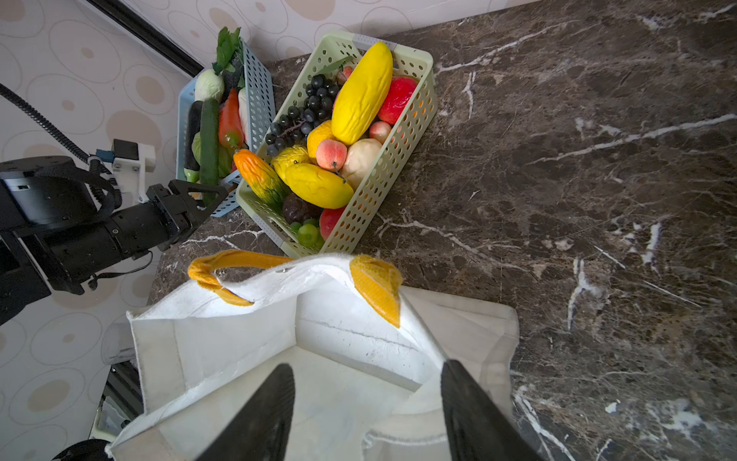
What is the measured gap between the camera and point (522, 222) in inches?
12.00

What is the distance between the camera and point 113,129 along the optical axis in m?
0.587

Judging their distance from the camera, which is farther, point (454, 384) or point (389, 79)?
point (389, 79)

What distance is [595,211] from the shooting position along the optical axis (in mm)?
276

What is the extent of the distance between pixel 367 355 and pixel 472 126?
1.045 ft

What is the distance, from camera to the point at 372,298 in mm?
156

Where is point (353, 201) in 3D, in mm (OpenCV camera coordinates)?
(-18, -31, 320)

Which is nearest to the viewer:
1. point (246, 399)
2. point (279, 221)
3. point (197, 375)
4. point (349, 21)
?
point (197, 375)

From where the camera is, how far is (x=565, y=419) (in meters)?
0.253

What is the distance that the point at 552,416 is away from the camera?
258mm

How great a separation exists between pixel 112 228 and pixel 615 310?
55.6cm

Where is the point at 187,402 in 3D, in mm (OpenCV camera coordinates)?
(-158, 143, 225)

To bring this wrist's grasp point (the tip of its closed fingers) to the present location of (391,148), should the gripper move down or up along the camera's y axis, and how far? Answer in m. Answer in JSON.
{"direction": "up", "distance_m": 0.144}

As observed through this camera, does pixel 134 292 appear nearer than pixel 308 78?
No

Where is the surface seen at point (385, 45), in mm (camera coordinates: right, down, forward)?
(22, -213, 322)

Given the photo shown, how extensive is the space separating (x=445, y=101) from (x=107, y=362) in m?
0.886

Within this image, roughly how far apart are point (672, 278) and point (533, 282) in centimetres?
11.2

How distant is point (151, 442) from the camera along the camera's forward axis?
19.9 cm

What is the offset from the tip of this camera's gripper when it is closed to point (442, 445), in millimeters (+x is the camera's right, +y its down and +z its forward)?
(31, 33, 11)

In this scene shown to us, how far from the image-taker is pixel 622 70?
11.51 inches

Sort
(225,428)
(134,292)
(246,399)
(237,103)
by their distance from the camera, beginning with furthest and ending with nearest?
(134,292) → (237,103) → (246,399) → (225,428)

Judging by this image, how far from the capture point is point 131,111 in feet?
2.002

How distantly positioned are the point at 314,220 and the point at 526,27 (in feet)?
1.279

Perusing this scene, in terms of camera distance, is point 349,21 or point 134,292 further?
point 134,292

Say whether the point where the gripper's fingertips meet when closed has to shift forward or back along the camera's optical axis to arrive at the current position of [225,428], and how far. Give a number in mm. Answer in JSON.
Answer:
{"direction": "back", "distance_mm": 29}

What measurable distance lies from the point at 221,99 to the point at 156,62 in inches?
10.24

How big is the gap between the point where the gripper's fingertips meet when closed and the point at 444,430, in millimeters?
47
